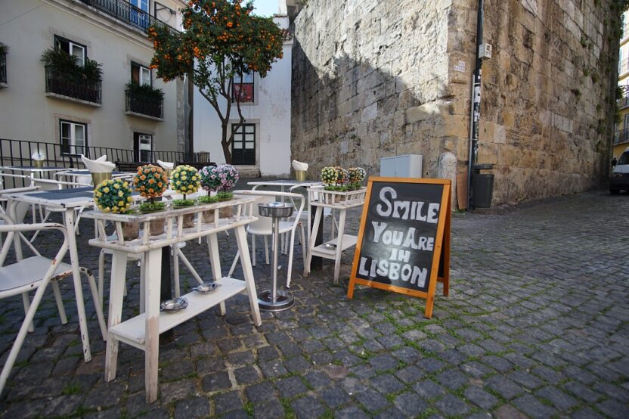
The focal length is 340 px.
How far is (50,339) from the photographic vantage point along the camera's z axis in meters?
2.12

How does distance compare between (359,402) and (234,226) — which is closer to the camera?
(359,402)

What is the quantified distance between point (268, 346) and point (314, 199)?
1619 millimetres

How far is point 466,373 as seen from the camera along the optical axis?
1830 millimetres

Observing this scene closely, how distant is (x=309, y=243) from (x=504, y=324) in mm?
1758

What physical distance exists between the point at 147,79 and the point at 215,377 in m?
16.1

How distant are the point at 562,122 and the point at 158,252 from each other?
39.0ft

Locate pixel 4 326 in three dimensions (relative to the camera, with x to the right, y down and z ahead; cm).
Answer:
(-208, 78, 229)

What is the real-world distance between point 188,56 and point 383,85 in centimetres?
724

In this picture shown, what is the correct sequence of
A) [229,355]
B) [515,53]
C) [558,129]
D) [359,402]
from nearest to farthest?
[359,402] → [229,355] → [515,53] → [558,129]

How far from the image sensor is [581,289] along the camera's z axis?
9.89 ft

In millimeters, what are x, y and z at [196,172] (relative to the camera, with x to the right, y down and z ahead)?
(-713, -222, 2078)

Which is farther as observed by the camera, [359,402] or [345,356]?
[345,356]

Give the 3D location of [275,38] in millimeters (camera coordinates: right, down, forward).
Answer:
(-1445, -6329, 12727)

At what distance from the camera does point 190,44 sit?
458 inches

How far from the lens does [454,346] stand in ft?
6.87

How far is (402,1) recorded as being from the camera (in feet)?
25.3

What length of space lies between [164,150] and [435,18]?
12.9 meters

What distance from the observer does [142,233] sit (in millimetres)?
1919

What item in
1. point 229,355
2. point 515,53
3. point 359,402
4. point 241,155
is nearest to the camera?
point 359,402

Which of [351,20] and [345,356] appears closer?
[345,356]

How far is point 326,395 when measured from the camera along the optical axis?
166 cm

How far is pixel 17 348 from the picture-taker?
1624mm
